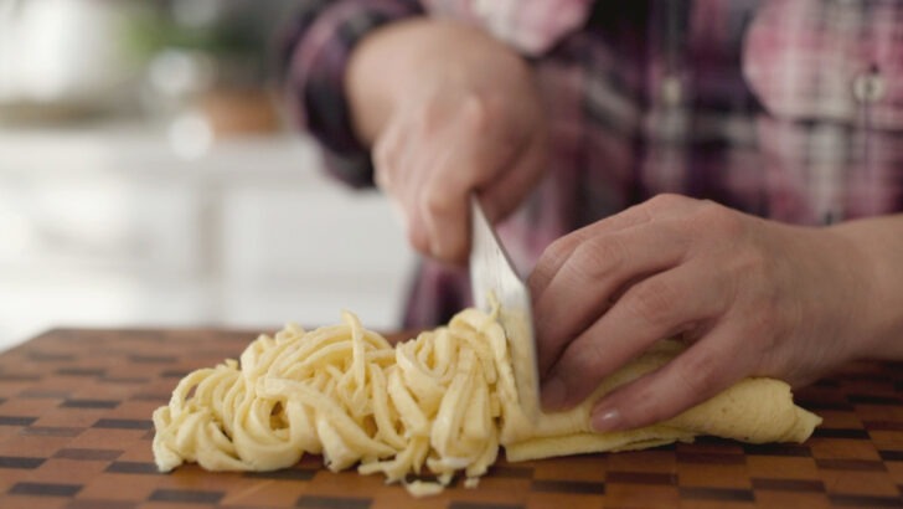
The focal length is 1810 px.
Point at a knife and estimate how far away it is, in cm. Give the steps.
Location: (507, 298)
Edge pixels: (470, 196), (537, 412)
Apparent size = sqrt((537 - 470)^2 + (412 - 196)^2) = 226 px
Actual size ≈ 9.0 cm
Depth = focal length * actual size / apparent size = 1810 * 9.0 / 226 = 72.1 cm
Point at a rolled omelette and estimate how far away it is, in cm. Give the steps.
Location: (421, 407)
Edge pixels: (163, 407), (818, 417)
Apparent size = sqrt((818 - 163)^2 + (417 - 407)^2) = 655 px
Actual size ≈ 26.1 cm
Depth = focal length * actual size / apparent size = 1810 * 26.1 / 655 = 72.1 cm
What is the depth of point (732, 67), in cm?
106.7
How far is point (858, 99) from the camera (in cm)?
101.9
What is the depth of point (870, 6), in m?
1.00
